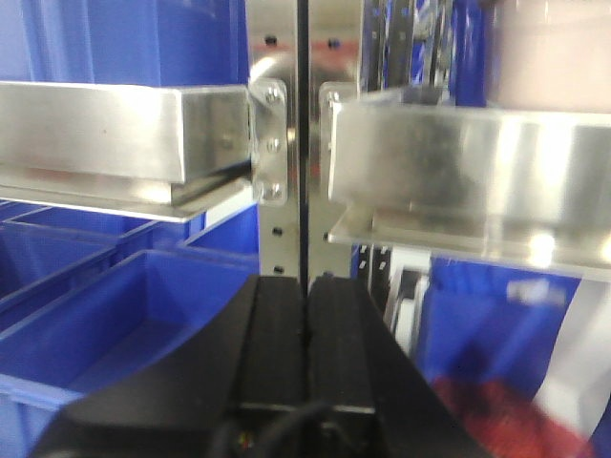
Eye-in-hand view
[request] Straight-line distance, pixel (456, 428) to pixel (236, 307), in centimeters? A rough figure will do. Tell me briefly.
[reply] The straight-line distance between pixel (456, 428) and pixel (236, 307) is 5cm.
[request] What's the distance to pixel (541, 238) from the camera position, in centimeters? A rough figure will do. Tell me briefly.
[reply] The distance from the camera to pixel (541, 238) is 30cm.
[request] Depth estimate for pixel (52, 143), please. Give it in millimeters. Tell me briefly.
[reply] From where the picture was taken, pixel (52, 143) is about 384mm away.
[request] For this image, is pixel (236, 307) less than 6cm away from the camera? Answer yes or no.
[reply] no
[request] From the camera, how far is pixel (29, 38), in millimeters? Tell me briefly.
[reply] In this image, the depth of pixel (29, 38) is roughly 393mm.
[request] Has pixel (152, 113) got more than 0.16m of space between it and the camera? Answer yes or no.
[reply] yes
